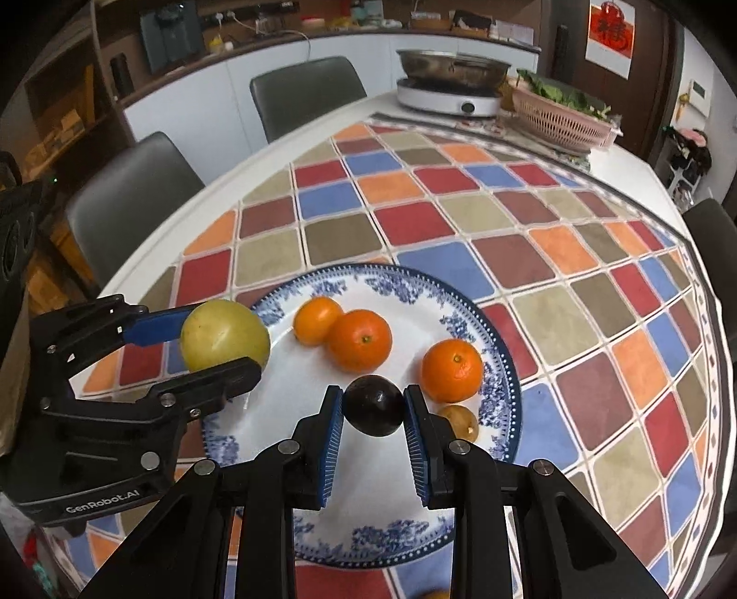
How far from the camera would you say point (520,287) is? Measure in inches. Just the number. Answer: 9
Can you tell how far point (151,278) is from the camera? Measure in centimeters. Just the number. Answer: 27
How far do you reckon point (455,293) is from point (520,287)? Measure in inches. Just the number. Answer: 3
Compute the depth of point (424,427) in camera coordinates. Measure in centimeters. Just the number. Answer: 9
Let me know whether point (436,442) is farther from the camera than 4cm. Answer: yes
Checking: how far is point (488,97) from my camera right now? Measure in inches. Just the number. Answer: 17
